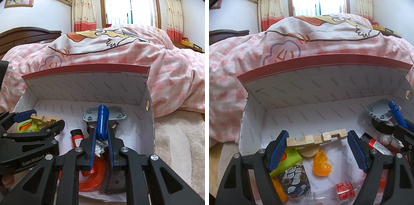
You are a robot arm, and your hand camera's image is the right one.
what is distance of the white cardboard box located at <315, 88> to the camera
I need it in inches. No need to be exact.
5

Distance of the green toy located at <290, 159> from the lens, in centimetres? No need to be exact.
10

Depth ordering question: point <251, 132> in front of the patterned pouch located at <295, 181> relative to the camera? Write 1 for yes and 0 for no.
0

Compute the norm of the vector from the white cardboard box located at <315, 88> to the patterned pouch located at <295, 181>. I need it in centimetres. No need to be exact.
12

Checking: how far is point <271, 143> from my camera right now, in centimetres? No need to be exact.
8

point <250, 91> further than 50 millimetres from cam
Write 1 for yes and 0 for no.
1

